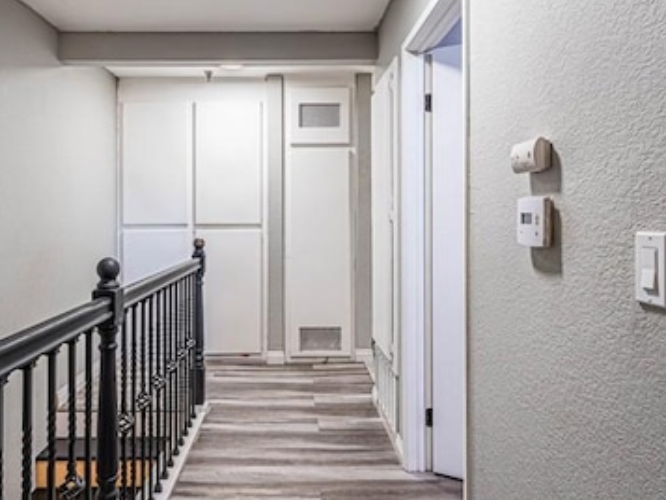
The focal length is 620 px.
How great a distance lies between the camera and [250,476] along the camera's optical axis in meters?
2.82

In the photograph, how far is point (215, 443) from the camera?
3.18 metres

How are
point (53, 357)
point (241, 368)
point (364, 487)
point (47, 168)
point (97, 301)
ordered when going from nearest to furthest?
1. point (53, 357)
2. point (97, 301)
3. point (364, 487)
4. point (47, 168)
5. point (241, 368)

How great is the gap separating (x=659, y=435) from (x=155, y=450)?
7.76ft

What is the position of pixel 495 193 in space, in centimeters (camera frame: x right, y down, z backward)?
(42, -15, -168)

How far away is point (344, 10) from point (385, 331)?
1745mm

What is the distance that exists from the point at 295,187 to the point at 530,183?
3670 mm

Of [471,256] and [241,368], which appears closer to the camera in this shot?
[471,256]

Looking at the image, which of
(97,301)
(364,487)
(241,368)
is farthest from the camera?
(241,368)

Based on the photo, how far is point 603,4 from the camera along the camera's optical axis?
42.1 inches

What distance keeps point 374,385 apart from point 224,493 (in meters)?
1.77

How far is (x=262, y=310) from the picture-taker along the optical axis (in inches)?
199

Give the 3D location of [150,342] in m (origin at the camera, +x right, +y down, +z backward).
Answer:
(-0.74, 0.37, -2.45)

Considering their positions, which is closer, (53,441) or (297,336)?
(53,441)

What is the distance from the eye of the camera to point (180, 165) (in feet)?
16.2

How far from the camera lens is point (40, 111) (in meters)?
3.29

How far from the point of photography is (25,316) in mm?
3162

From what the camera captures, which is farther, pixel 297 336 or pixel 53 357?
pixel 297 336

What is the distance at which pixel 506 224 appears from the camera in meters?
1.60

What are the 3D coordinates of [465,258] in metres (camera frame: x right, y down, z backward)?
(0.39, 0.02, -1.94)

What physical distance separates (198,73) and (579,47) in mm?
4066

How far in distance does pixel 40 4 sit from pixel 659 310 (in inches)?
126

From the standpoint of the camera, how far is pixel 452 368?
2872 mm
